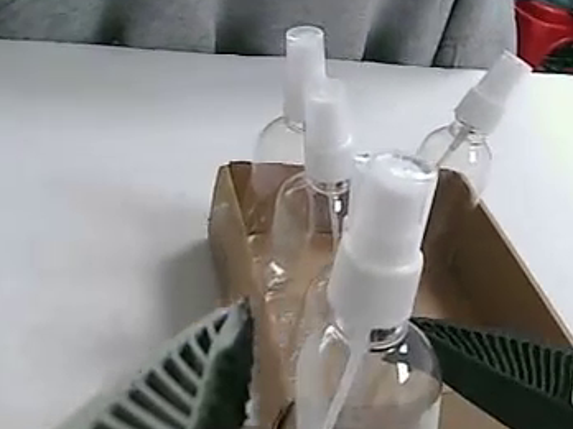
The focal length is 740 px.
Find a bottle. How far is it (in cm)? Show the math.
Pixel: (369, 375)
Edge pixels: (300, 355), (433, 355)
Apparent size = 433 - 300 = 133 px
True size ≈ 3.6 cm
Depth = focal length * true size / apparent size = 740 * 3.6 / 133 = 20.0 cm
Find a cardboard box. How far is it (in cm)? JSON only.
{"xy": [475, 285], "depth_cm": 41.5}
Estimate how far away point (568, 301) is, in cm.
44.6
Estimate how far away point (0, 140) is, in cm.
44.3
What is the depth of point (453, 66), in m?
0.64
